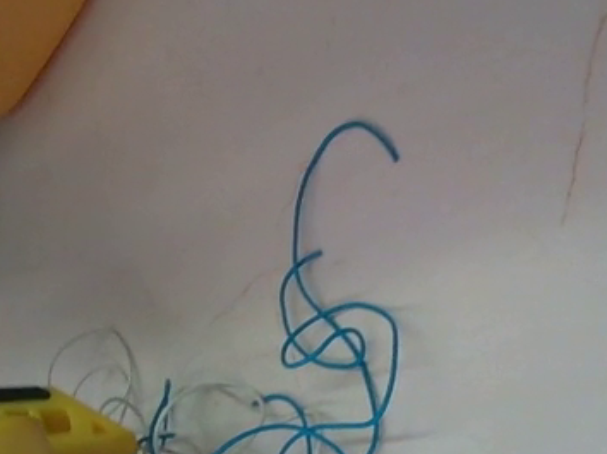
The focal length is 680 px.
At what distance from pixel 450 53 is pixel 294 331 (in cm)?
12.1

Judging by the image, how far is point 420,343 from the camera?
0.238 m

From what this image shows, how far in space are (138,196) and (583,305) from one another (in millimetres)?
205

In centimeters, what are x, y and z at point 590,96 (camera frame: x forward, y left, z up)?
(19.4, -8.7, 3.9)

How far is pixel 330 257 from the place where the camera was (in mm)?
258

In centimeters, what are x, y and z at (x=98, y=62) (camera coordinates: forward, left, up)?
(32.9, 9.6, 7.8)

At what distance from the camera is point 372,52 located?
0.238 meters

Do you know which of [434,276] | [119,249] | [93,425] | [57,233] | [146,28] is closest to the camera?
[434,276]

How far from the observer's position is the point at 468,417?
22.9 centimetres

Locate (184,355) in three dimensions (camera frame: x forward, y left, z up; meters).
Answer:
(0.312, 0.053, -0.058)

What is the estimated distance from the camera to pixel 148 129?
31.2cm

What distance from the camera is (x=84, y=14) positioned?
1.088 feet

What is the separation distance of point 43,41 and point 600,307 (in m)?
0.272

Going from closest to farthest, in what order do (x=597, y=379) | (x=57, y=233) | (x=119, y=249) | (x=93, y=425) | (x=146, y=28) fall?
1. (x=597, y=379)
2. (x=93, y=425)
3. (x=146, y=28)
4. (x=119, y=249)
5. (x=57, y=233)

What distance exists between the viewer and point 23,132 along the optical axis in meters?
0.371

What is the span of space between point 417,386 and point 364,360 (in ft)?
0.076

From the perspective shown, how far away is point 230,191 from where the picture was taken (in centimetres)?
28.6

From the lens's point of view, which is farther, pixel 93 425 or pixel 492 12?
pixel 93 425

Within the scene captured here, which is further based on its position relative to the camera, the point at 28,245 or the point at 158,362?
the point at 28,245

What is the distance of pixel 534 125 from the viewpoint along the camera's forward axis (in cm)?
20.6

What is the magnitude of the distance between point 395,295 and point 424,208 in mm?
34

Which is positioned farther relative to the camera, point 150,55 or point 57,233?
point 57,233
